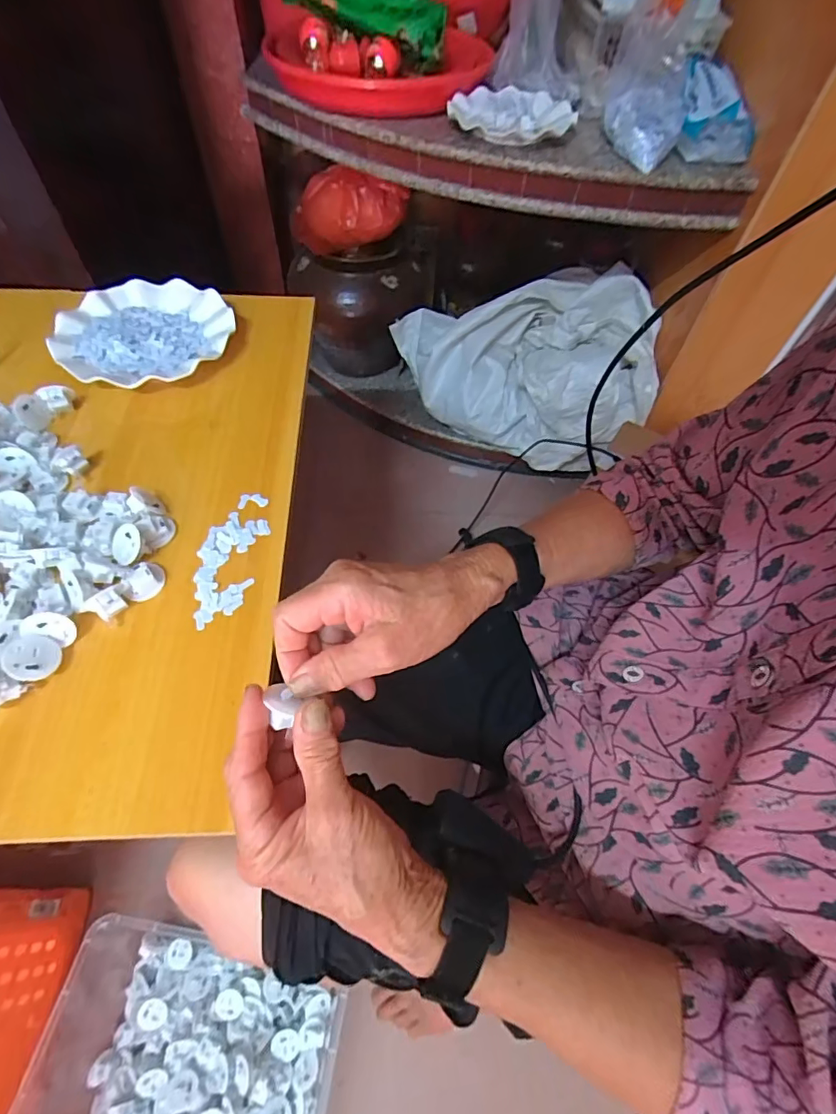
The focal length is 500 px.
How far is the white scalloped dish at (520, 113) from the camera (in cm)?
72.6
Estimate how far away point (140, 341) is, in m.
0.547
